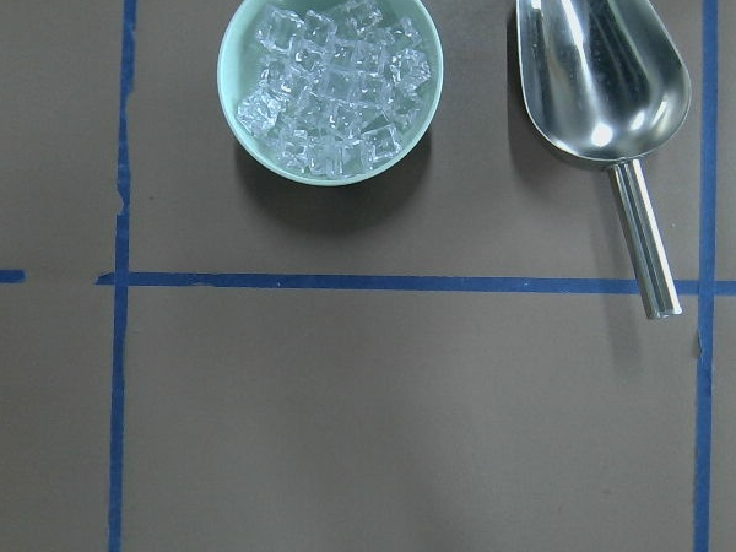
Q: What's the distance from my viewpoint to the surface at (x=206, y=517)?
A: About 16 inches
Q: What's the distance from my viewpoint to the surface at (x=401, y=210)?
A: About 15 inches
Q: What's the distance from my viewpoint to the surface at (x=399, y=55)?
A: About 14 inches
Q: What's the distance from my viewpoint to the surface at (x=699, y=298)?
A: About 15 inches
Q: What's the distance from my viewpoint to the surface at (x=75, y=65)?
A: About 16 inches
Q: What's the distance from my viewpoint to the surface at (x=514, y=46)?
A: About 15 inches
